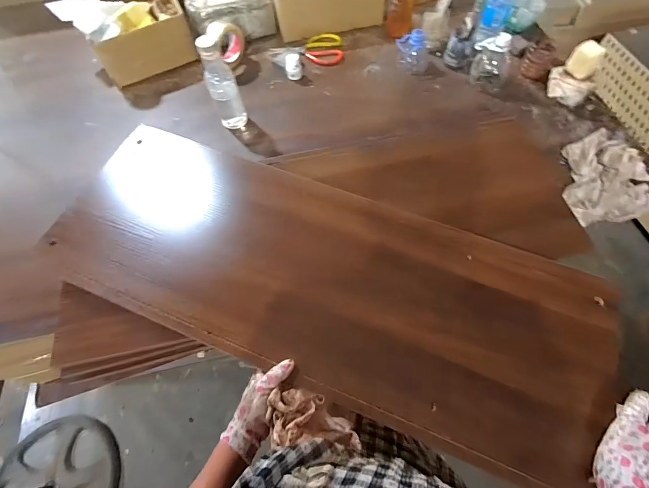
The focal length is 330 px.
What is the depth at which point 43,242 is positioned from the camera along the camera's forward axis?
23.10 inches

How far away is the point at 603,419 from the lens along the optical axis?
454 mm

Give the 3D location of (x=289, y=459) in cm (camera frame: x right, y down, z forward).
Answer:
(-3.8, 23.2, 35.3)

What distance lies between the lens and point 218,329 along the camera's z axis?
528 millimetres

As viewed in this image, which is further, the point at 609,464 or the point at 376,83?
the point at 376,83

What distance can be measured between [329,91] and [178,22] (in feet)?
1.470

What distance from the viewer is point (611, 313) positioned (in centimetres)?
51.4

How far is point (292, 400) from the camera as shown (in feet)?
1.469

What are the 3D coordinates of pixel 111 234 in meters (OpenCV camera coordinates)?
(-0.381, -0.017, 0.588)

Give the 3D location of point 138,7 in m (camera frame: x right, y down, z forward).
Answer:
(-0.503, -0.638, 0.888)

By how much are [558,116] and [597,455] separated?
713 mm

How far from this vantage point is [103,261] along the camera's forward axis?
0.571m

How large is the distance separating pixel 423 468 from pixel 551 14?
2.075 m

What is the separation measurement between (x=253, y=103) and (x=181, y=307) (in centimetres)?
58.2

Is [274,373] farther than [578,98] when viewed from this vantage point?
No

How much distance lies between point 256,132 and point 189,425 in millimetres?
1095

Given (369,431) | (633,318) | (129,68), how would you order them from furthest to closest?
(633,318) > (129,68) > (369,431)

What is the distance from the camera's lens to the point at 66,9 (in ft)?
2.656

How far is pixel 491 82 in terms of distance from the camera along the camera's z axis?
846mm

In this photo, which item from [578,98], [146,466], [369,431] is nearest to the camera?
[369,431]

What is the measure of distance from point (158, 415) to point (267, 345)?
40.49 inches

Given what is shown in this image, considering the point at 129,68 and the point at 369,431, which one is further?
the point at 129,68

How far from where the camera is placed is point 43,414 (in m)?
1.265
